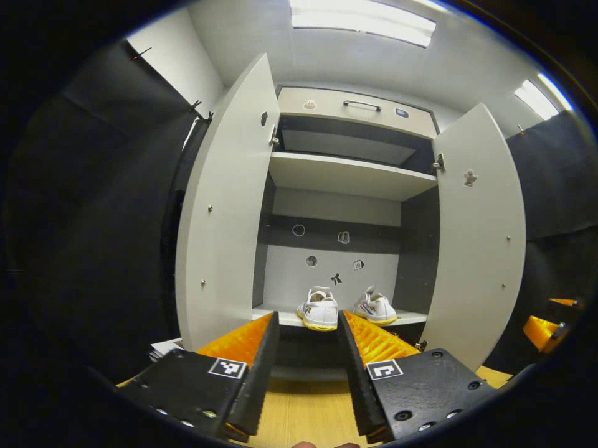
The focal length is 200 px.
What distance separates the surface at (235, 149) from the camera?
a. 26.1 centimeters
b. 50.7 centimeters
a
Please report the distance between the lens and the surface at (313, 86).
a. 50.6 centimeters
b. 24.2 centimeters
a
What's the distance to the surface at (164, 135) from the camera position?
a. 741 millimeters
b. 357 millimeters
a
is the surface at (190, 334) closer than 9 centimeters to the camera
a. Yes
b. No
b
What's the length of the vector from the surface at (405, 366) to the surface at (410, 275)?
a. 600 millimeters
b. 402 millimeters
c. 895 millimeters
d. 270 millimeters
a
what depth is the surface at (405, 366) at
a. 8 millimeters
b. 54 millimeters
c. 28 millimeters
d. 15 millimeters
b
